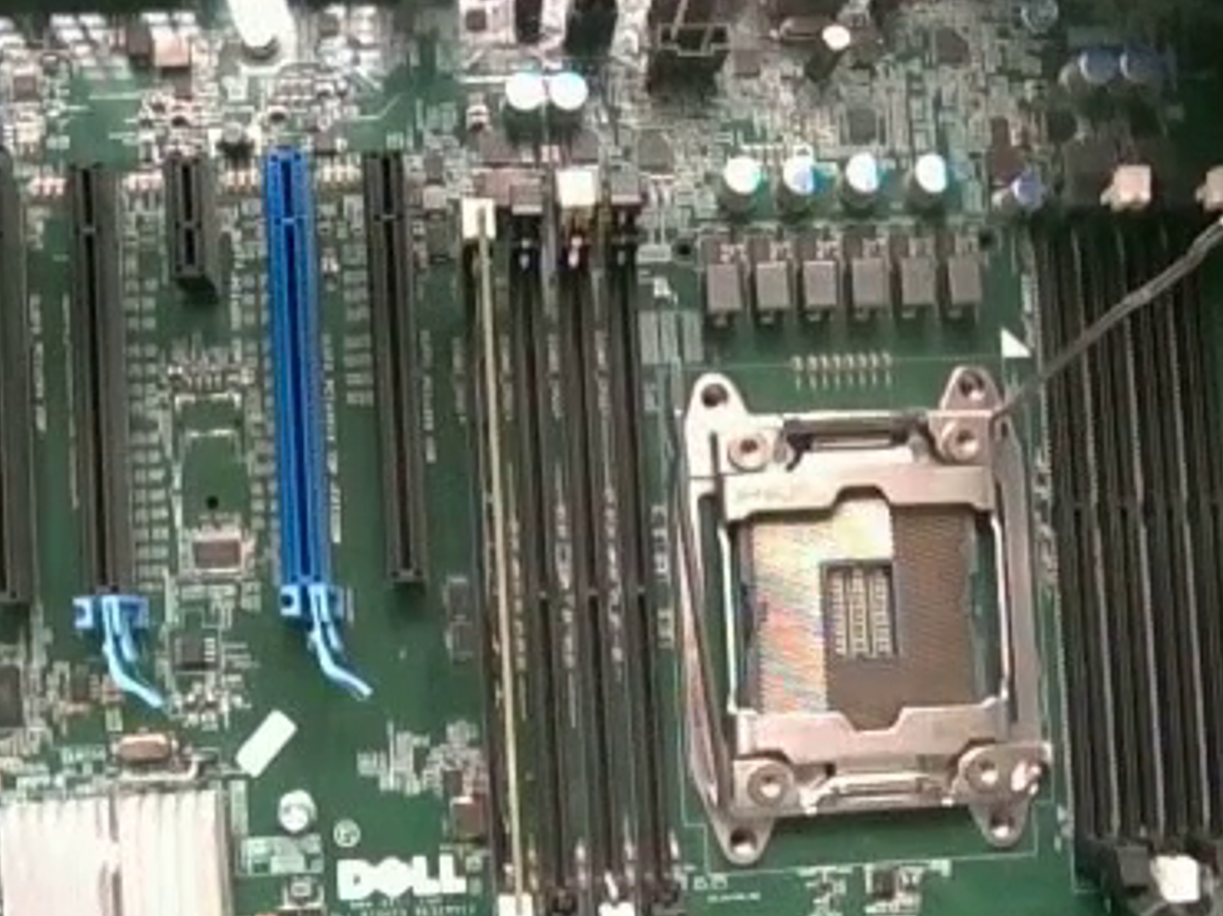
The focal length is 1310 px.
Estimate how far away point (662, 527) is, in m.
0.276
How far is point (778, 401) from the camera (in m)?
0.278
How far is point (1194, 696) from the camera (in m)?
0.279
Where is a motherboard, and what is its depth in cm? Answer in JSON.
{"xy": [543, 563], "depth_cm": 27.1}
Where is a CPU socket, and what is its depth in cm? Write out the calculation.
Location: (854, 547)
Endpoints: (847, 416), (872, 808)
Span in the image = sqrt((872 - 847)^2 + (808 - 416)^2) = 393 px
Physical span ≈ 8.3 cm
Distance from the camera = focal length * physical span / span in the image = 1310 * 8.3 / 393 = 27.7 cm
